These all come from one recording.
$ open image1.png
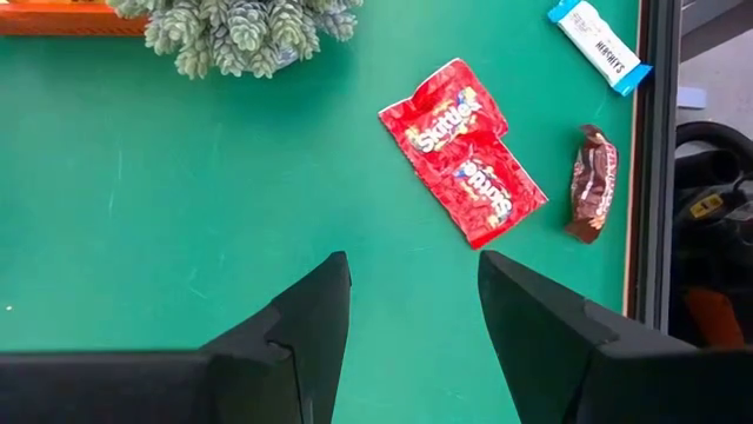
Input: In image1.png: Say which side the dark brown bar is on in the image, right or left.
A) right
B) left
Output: A
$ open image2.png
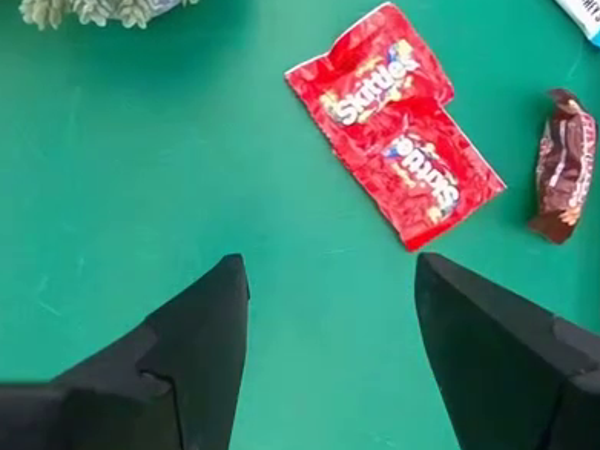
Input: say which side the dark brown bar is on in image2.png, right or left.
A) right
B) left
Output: A
